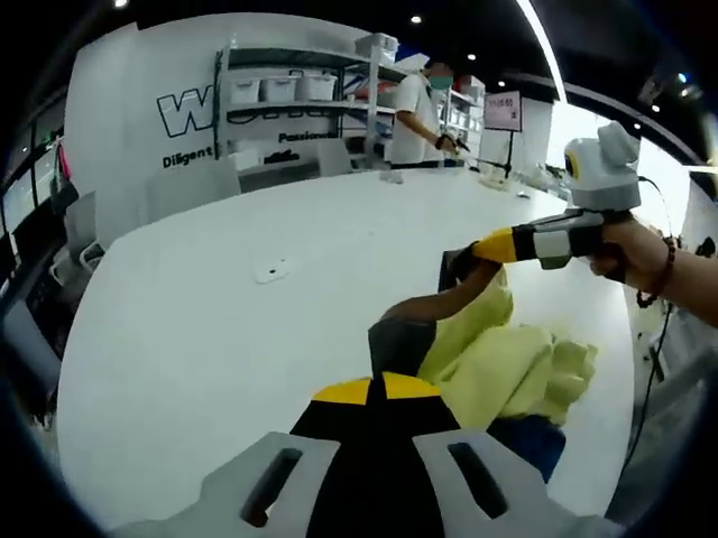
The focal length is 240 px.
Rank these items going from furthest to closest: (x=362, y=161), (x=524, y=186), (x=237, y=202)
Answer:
(x=362, y=161) > (x=524, y=186) > (x=237, y=202)

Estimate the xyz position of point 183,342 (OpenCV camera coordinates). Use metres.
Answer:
(-0.230, 0.094, 0.227)

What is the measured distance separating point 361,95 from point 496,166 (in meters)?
1.841

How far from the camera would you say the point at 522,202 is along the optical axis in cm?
93.1

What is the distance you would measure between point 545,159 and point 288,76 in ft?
17.701

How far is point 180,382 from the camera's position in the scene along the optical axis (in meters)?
0.180

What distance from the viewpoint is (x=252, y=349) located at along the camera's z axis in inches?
9.37

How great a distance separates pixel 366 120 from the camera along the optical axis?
9.008 ft

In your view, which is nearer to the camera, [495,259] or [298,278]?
[495,259]

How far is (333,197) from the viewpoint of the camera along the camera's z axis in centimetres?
73.2

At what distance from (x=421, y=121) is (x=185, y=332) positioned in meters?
1.570

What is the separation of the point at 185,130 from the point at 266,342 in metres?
2.468

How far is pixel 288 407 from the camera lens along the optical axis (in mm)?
186

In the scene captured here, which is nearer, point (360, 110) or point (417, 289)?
point (417, 289)

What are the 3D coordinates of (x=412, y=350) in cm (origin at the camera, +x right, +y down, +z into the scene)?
(2.7, 4.6, 12.7)

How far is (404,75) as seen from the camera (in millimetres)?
2202

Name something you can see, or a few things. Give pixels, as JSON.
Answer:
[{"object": "yellow garment", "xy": [506, 358]}]

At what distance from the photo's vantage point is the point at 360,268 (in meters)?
0.389
